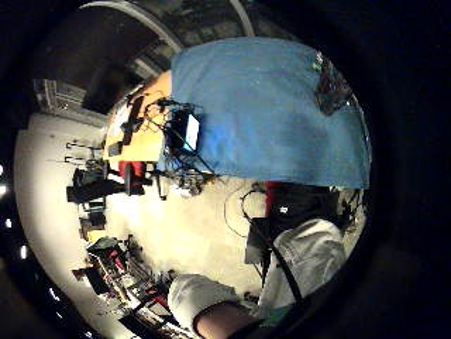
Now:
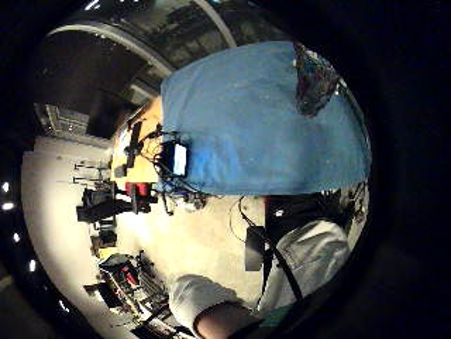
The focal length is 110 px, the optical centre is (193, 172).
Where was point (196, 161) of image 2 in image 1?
[209, 138]
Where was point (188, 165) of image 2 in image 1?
[199, 142]
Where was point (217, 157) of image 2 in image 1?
[235, 136]
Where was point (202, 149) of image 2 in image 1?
[217, 125]
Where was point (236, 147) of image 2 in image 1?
[255, 128]
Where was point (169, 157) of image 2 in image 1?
[183, 126]
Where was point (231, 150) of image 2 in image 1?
[250, 131]
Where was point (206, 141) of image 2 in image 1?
[223, 118]
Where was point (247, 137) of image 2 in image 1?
[267, 120]
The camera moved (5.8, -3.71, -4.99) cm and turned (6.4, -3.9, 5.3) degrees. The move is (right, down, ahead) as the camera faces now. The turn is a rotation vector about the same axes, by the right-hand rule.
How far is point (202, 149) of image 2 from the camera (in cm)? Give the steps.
In image 1: (217, 125)
Lens distortion: small
With the camera's turn undone = (217, 125) rotated by (-6.4, 3.9, -5.3) degrees = (220, 136)
Parallax in x = 220 - 202 = 18 px
Pixels from centre = 220 - 193 = 27 px
Depth = (focal length * move right - pixels from centre * move ahead) / parallax = (110 * 5.8 - 27 * (-4.99)) / 18 = (638 - (-134.73)) / 18 = 772.73 / 18 = 42.9 cm
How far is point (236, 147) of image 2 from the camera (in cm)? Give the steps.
In image 1: (255, 128)
Lens distortion: too large to triangulate
Depth ≈ 34.8 cm
